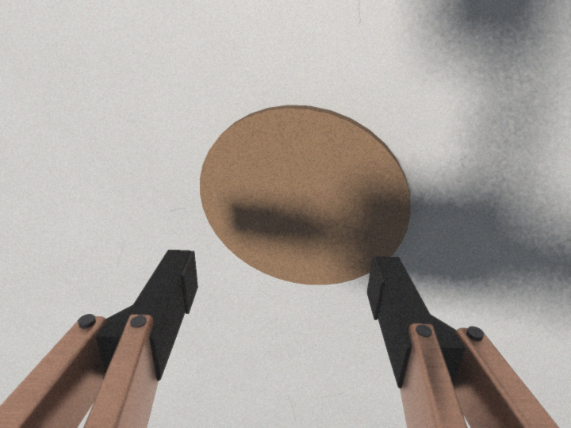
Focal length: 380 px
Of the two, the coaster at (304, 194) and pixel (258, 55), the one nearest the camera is pixel (258, 55).
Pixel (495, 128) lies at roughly one hundred forty-five millimetres from the camera.
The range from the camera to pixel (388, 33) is one hundred thirty-four millimetres.
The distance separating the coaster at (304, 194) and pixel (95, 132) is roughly one hundred eight millimetres.
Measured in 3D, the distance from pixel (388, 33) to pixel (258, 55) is forty-nine millimetres.
